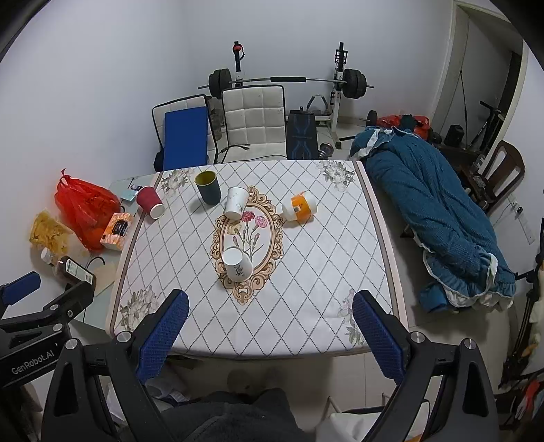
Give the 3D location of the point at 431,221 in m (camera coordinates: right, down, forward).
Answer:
(0.966, -0.012, 1.024)

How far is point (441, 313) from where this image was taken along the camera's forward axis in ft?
3.423

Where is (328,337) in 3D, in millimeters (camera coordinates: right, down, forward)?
(140, 286, 456)

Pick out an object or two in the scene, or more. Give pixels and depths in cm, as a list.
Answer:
- red cup (149, 201): 66.5 cm
- white flowered cup (237, 263): 49.5 cm
- table (306, 309): 50.5 cm
- dark green cup (208, 187): 64.5 cm
- blue blanket (434, 205): 108.5 cm
- orange-white cup (299, 207): 61.9 cm

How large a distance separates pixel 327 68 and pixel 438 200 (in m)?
1.762

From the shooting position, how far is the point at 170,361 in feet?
3.242

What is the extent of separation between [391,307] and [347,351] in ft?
0.566

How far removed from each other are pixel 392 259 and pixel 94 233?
1043 millimetres

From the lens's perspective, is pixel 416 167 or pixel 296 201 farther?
pixel 416 167

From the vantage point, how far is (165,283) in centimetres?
55.6

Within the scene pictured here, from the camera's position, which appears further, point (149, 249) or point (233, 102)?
point (233, 102)

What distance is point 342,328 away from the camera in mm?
468

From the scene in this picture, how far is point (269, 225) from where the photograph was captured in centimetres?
66.2

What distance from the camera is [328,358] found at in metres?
1.005

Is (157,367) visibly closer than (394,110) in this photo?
Yes

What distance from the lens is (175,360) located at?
3.273 ft

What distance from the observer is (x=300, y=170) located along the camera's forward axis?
0.811 metres

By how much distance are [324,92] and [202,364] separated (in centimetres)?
277.7
